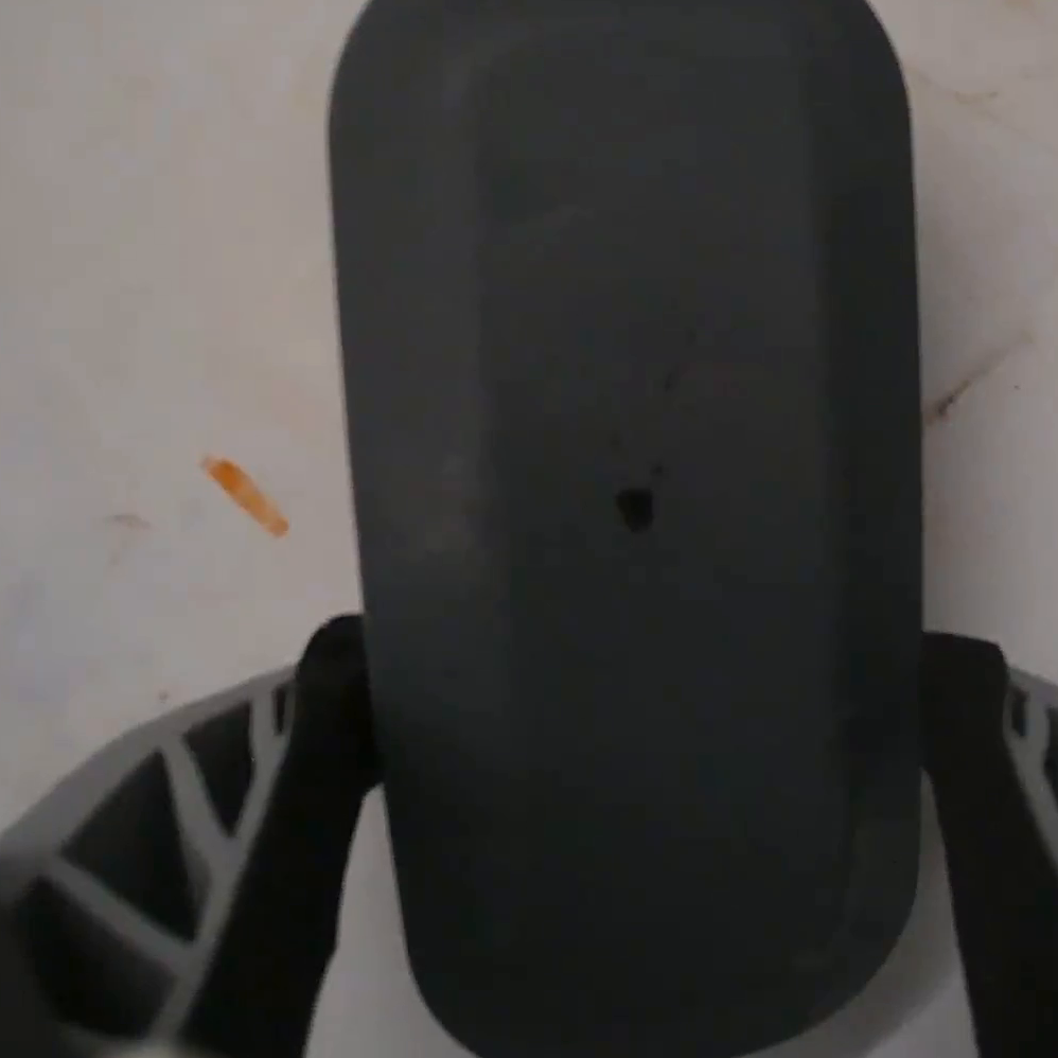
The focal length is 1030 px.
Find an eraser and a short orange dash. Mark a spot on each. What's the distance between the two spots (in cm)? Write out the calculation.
Eraser: at (627, 374), depth ≈ 9.6 cm
Short orange dash: at (243, 493), depth ≈ 11.6 cm
Difference in the image plane ≈ 4.6 cm
Depth difference = 11.6 - 9.6 = 2.0 cm
Distance = √(difference in the image plane² + depth difference²) = √(4.6² + 2.0²) = 5.0 cm
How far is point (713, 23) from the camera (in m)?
0.09
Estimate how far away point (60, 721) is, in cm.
11.4
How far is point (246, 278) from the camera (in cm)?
11.3
